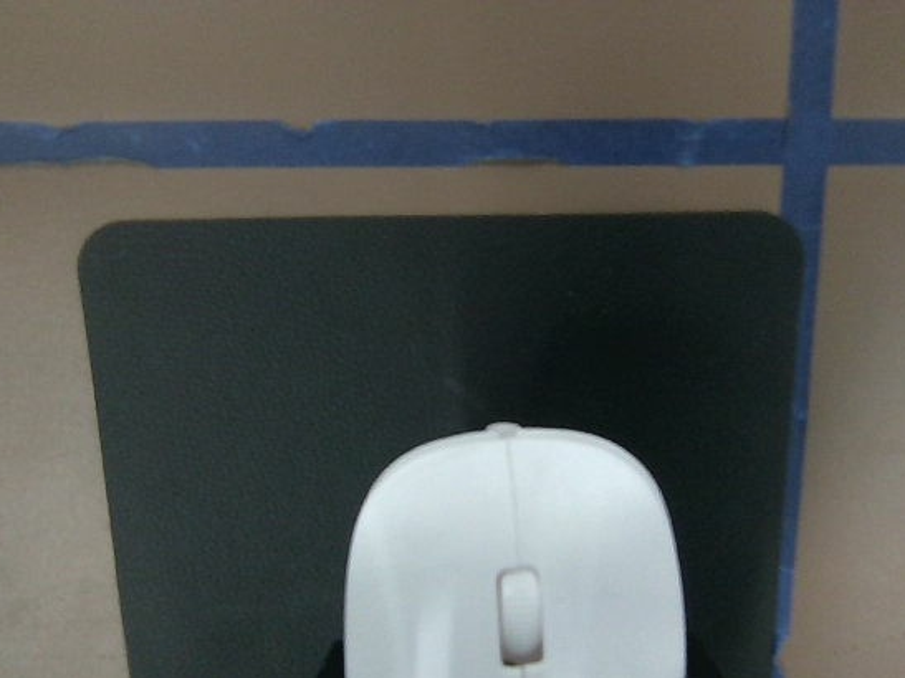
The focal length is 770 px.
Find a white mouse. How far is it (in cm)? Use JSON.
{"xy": [513, 615], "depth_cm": 13.5}
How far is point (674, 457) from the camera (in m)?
0.182
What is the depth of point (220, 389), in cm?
17.9
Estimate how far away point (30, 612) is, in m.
0.191
